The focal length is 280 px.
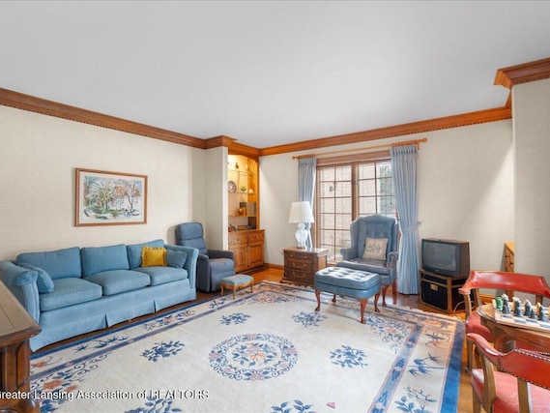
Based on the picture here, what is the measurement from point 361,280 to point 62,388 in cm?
304

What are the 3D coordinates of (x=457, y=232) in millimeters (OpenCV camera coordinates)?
(2813, 402, 4297)

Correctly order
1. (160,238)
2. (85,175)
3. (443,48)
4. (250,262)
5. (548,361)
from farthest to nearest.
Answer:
(250,262), (160,238), (85,175), (443,48), (548,361)

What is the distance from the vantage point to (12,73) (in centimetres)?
277

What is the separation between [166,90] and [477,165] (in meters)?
4.44

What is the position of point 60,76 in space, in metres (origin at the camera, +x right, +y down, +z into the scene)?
(-2.26, -1.36, 2.86)

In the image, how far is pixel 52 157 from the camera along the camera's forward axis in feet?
11.9

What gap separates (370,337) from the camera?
3002mm

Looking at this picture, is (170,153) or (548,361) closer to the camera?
(548,361)

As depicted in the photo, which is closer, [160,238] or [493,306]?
[493,306]

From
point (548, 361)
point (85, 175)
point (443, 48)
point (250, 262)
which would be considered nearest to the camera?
point (548, 361)

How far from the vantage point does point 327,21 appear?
2081mm

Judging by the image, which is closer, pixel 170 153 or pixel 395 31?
pixel 395 31

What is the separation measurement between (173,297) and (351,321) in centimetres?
244

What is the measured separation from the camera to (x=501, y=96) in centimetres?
353

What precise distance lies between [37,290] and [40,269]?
0.84ft

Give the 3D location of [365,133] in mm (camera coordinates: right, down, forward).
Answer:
(1652, -1322, 5051)

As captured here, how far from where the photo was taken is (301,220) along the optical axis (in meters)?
5.05

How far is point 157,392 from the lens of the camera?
210cm

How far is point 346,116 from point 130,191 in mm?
3643

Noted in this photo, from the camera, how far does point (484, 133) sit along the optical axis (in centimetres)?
409

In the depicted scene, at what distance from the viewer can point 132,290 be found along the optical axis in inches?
137

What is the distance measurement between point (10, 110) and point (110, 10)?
8.04ft
